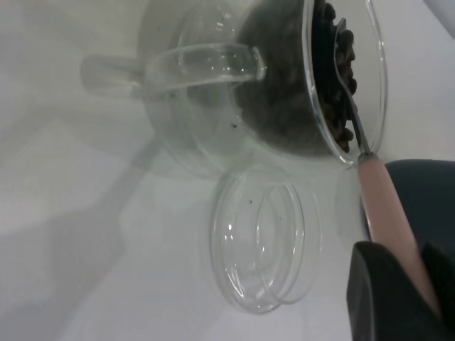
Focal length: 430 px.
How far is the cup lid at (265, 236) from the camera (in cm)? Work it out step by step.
Actual size ≈ 9.4 cm
Edges: (262, 313), (269, 169)
Size in pixels = √((269 − 262)² + (313 − 169)²) = 144 px
Depth = focal length × actual size / size in pixels = 430 × 9.4 / 144 = 28.1 cm
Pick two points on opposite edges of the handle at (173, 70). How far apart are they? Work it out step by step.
Actual size ≈ 2.0 cm
Edges: (171, 50), (175, 89)
Size in pixels = √((175 − 171)² + (89 − 50)²) = 39 px
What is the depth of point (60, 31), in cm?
17.7
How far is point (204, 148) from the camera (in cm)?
24.2
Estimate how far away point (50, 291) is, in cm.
17.1
